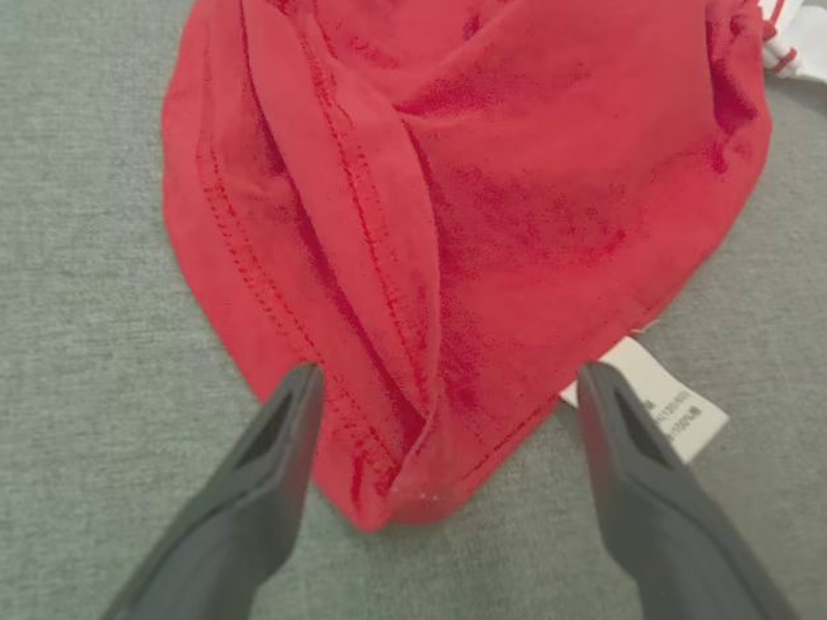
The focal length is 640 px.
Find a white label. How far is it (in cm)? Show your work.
Location: (686, 414)
Endpoints: (613, 346), (709, 442)
Size in pixels = sqrt((709 - 613)^2 + (442 - 346)^2) = 136 px
Physical size: about 3.0 cm
Depth = focal length * physical size / size in pixels = 640 * 3.0 / 136 = 14.1 cm
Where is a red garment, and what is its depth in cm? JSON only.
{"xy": [468, 125], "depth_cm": 16.8}
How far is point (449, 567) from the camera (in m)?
0.124
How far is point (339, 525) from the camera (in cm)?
12.4
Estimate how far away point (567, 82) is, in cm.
18.3
